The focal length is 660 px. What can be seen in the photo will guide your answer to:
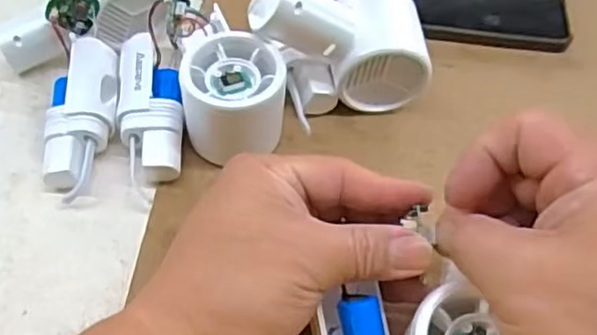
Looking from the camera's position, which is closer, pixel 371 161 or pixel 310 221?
pixel 310 221

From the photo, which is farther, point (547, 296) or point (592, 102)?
point (592, 102)

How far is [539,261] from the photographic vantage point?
227 millimetres

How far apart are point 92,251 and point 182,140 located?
83mm

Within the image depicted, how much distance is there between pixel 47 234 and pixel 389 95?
216 mm

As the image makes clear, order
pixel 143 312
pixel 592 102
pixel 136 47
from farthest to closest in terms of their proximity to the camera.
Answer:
pixel 592 102 > pixel 136 47 > pixel 143 312

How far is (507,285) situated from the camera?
232mm

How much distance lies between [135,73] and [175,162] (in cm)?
6.1

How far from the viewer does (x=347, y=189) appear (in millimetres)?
299

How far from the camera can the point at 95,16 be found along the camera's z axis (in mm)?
396

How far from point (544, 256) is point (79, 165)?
24.9 centimetres

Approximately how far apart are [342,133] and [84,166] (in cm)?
15.6

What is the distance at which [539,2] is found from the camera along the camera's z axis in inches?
18.94

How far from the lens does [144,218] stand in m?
0.366

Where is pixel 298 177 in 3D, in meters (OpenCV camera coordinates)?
(0.000, 0.004, 0.292)

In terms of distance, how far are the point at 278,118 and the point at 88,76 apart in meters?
0.115

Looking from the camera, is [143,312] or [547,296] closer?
[547,296]

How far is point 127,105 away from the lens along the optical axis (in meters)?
0.377

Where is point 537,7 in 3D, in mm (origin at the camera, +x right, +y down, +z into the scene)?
(168, -113, 477)

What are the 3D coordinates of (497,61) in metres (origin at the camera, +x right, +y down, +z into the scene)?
(0.133, -0.071, 0.453)

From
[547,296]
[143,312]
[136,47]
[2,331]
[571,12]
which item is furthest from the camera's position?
[571,12]

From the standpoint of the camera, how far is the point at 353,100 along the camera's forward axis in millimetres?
406

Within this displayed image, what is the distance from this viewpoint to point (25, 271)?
34.2 centimetres
